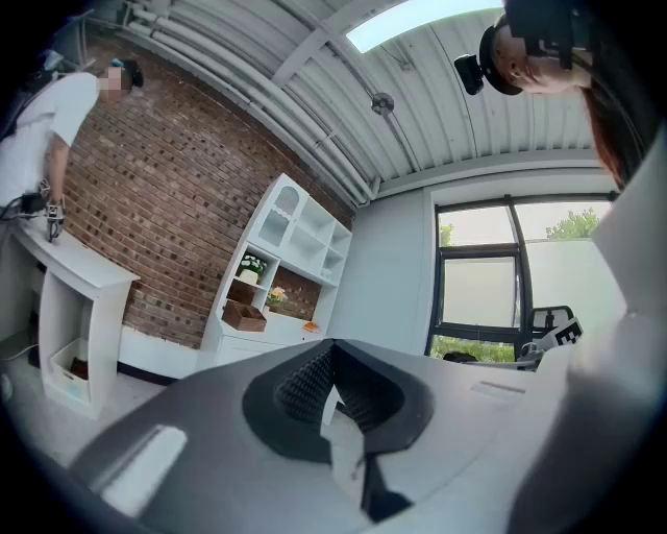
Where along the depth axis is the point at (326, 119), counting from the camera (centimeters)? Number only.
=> 144.9
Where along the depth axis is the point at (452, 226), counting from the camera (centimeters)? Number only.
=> 165.3
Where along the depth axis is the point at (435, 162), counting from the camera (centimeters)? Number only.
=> 160.7
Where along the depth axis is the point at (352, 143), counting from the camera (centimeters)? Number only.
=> 173.2
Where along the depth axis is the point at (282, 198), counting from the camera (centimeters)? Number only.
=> 118.9
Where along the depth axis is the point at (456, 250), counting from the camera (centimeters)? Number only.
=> 147.8
